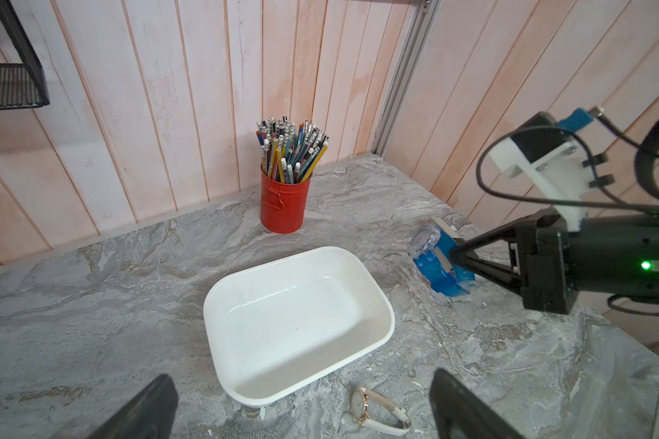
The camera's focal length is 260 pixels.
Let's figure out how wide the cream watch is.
0.041 meters
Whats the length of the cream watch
0.079 meters
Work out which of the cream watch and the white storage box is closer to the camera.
the cream watch
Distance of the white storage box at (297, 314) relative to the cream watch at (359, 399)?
0.134 meters
